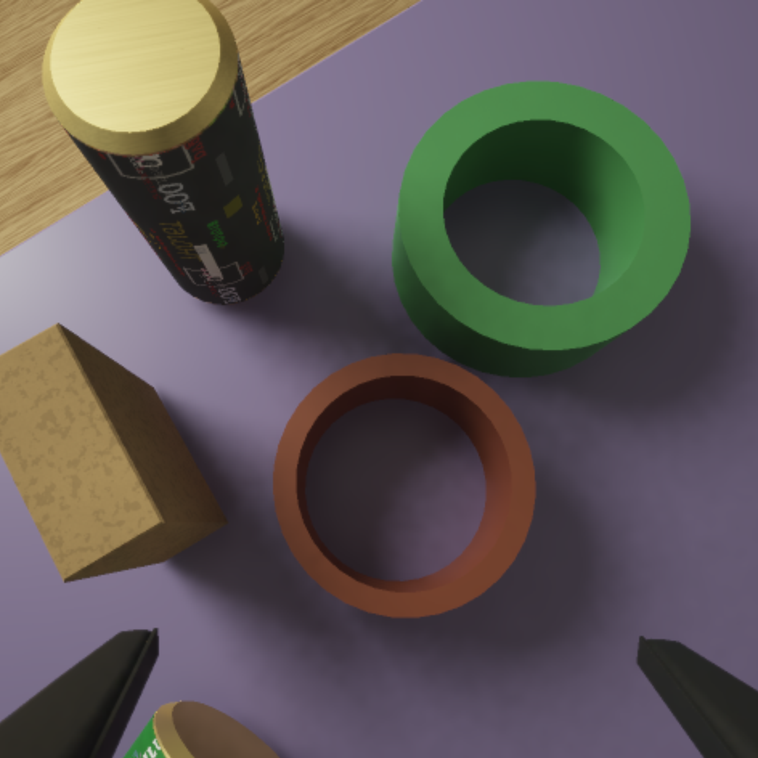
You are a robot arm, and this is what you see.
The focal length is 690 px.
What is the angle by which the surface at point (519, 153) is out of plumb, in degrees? 0
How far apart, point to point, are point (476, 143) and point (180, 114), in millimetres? 135
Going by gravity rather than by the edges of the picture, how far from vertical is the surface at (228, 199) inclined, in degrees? 0
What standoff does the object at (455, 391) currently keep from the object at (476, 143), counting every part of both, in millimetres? 15
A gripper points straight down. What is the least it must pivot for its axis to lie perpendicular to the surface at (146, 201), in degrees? 90
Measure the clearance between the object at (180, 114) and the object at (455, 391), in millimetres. 57
